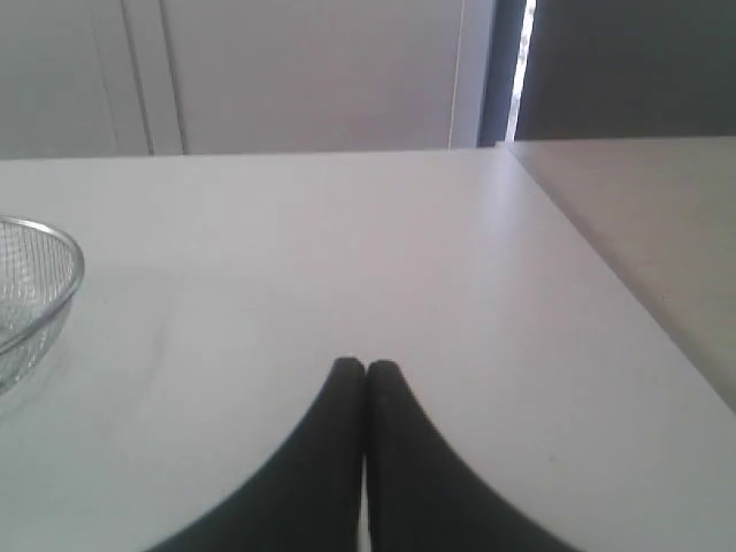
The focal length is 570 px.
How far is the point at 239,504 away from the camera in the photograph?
0.225 ft

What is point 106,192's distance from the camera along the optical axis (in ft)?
2.17

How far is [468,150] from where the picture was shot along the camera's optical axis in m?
0.75

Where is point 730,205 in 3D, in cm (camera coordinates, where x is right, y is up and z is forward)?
(38.7, 4.8, 60.8)

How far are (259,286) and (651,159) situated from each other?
534 millimetres

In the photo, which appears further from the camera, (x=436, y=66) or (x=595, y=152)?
(x=436, y=66)

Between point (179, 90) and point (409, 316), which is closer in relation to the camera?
point (409, 316)

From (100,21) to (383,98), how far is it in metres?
0.41

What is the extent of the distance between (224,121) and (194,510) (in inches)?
26.70

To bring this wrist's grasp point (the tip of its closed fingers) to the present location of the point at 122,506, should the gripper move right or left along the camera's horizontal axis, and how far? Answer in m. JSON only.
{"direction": "left", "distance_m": 0.132}

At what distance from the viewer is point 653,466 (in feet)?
1.04

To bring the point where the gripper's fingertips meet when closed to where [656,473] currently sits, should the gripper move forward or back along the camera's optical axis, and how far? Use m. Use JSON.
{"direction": "forward", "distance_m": 0.194}

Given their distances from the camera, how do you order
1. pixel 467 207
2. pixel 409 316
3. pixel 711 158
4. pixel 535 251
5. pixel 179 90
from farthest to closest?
pixel 179 90
pixel 711 158
pixel 467 207
pixel 535 251
pixel 409 316

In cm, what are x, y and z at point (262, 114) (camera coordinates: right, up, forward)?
(-16.0, 21.0, 87.8)

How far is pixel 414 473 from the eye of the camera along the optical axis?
0.240 feet

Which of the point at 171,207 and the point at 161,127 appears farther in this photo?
the point at 161,127

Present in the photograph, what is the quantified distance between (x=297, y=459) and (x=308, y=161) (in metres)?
0.67

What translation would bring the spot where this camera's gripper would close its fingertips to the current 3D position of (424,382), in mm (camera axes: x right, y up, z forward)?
(38, -55, 261)

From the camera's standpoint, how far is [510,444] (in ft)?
1.09

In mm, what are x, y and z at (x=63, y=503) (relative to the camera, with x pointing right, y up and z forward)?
(-163, -136, 308)

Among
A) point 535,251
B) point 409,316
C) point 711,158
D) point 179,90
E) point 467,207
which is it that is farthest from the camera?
point 179,90

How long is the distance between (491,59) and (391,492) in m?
0.88

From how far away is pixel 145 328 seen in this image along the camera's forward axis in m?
0.44

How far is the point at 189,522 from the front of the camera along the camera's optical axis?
298 millimetres

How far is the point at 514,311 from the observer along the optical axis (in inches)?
17.52

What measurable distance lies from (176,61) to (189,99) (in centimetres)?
5.6

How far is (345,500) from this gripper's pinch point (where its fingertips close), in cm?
5.2
